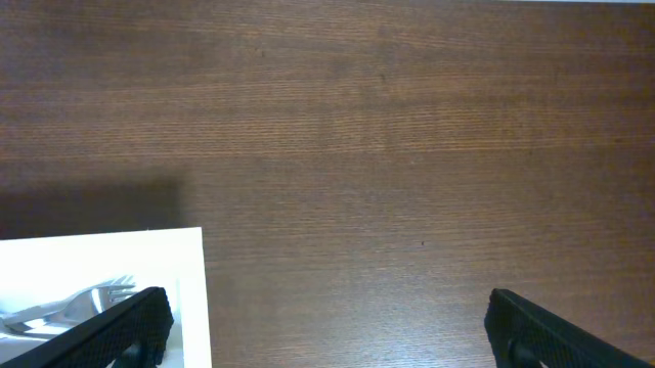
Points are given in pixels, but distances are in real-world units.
Query: Pixel column 612, row 23 from pixel column 351, row 124, distance?
Result: 0.295 metres
Query: Which of pixel column 68, row 279 and pixel column 612, row 23 is the camera farther from?
Result: pixel column 612, row 23
Query: Need depth of pixel column 628, row 191 from the camera.
Result: 0.328 metres
Query: How far from pixel column 134, row 38 is pixel column 628, row 191?
Result: 0.492 metres
